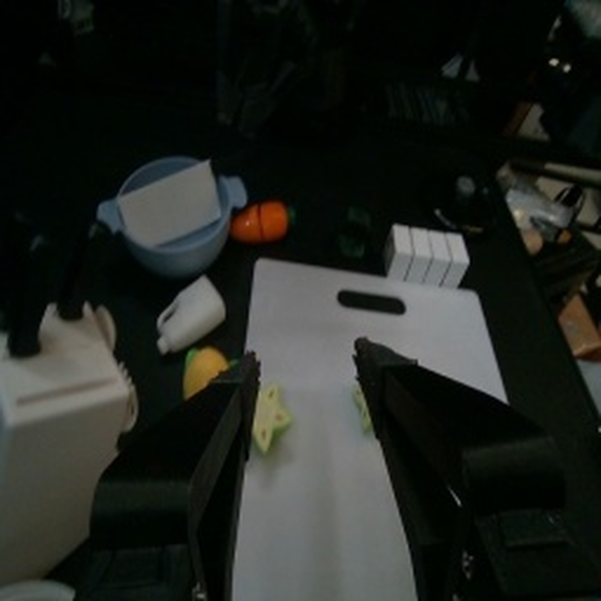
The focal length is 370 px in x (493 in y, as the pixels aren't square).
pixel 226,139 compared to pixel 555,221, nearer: pixel 226,139
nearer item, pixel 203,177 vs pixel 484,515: pixel 484,515
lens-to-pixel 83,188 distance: 47.2 centimeters
